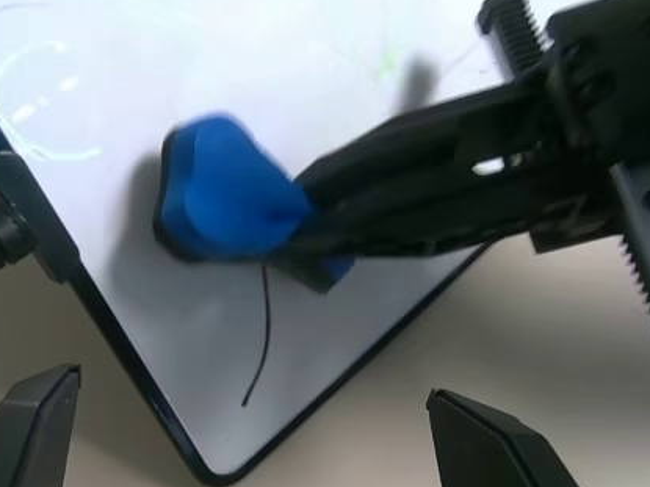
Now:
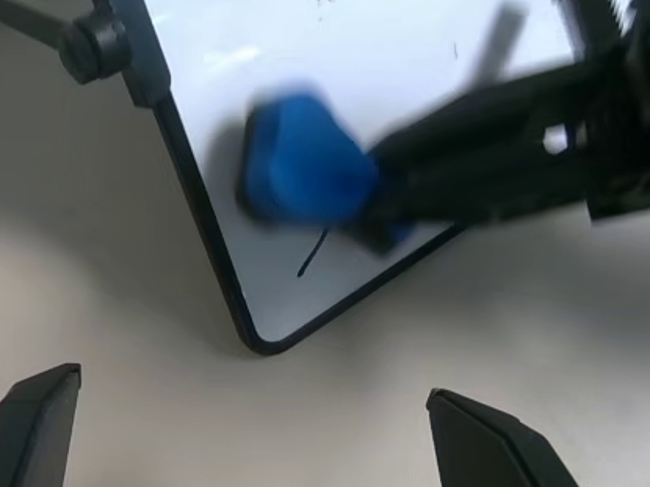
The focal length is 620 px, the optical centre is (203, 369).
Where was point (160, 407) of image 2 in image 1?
out of view
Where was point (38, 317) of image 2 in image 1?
out of view
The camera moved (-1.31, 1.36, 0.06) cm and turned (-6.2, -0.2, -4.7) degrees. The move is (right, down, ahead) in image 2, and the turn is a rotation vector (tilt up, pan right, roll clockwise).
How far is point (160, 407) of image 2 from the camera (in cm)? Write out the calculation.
In image 1: out of view, so can't triangulate
Depth ≈ 20.3 cm
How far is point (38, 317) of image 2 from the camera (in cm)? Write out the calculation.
In image 1: out of view, so can't triangulate
Depth ≈ 20.5 cm
